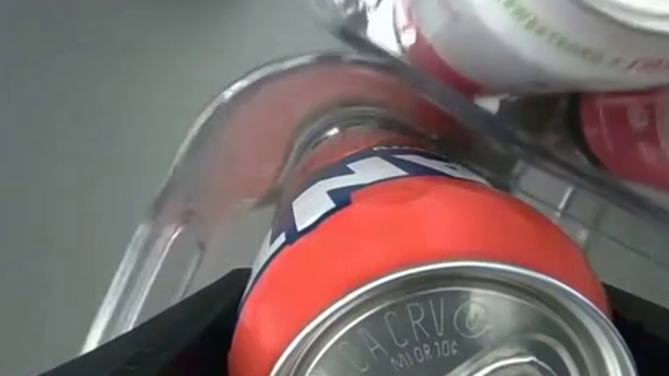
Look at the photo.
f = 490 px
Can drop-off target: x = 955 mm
Input: how far point <486, 11> from the orange can at <409, 328>
Output: The orange can at <409, 328> lies at a distance from point <486, 11> of about 4.7 cm.
Input: I'd like the distance from the camera to the orange can at <409, 328>.
Output: The camera is separated from the orange can at <409, 328> by 6.5 cm.
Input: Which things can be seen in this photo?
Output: Drink cans, a clear plastic bin, gripper parts
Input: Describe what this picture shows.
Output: A close-up of an orange-red can with a dark blue band and white letters, held near dark gripper parts over a clear plastic bin, with other cans at the upper right.
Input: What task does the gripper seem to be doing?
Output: Handling a drink can at a clear bin
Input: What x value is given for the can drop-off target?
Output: The drop-off target's x value is 955 mm.
